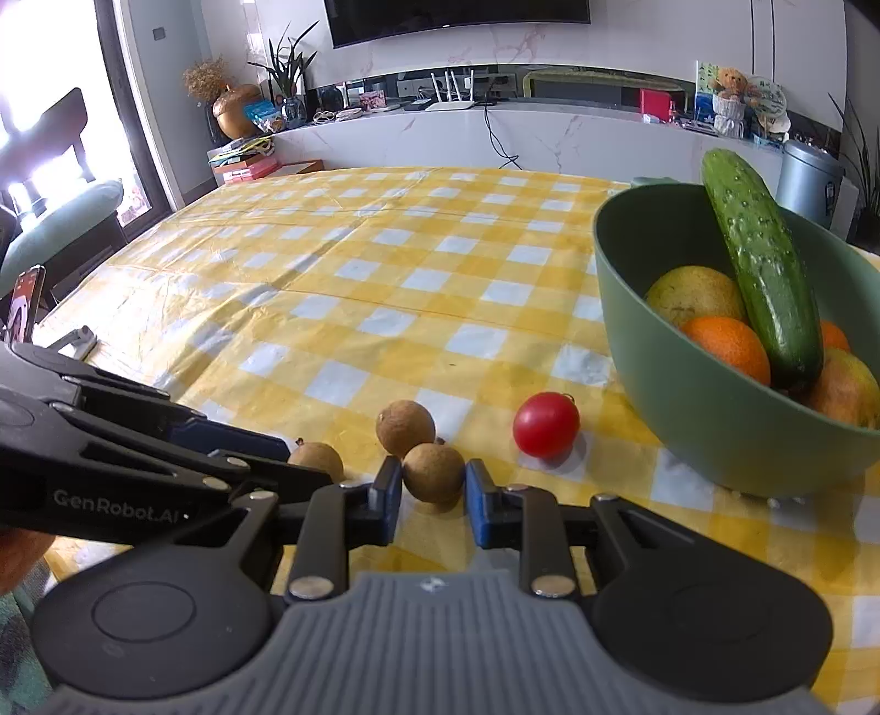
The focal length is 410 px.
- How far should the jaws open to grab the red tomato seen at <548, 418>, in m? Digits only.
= 0.029
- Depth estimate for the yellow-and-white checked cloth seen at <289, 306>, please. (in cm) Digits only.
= 29.4
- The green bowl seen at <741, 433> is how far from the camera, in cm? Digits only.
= 10.4
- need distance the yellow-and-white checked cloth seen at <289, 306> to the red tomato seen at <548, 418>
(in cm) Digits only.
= 21.2
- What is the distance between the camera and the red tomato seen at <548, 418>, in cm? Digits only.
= 16.7
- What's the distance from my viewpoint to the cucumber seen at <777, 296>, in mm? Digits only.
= 123
